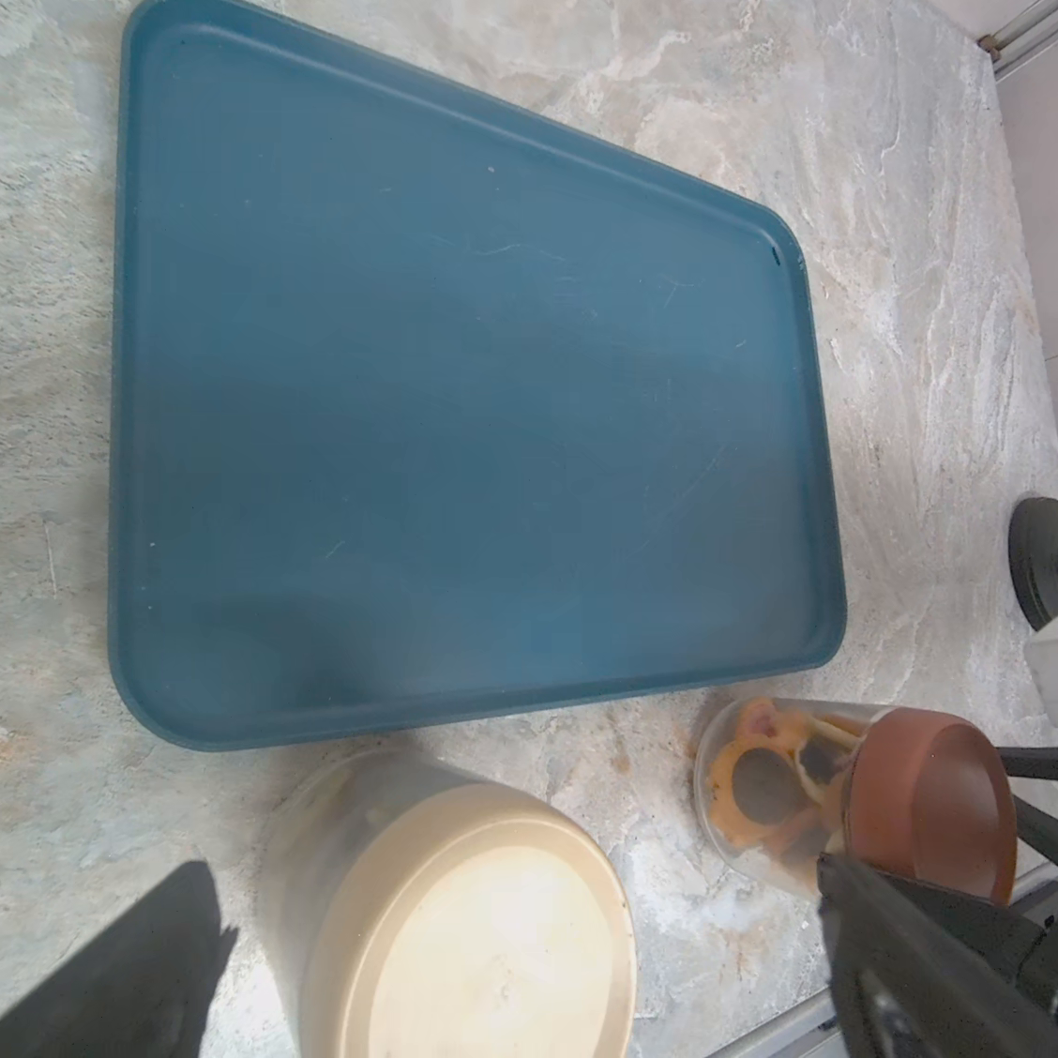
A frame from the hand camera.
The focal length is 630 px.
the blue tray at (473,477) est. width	27 cm
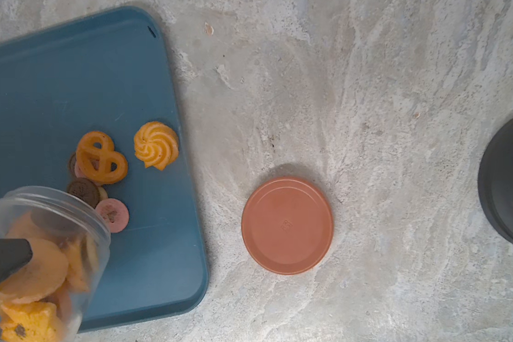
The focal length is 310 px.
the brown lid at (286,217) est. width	8 cm
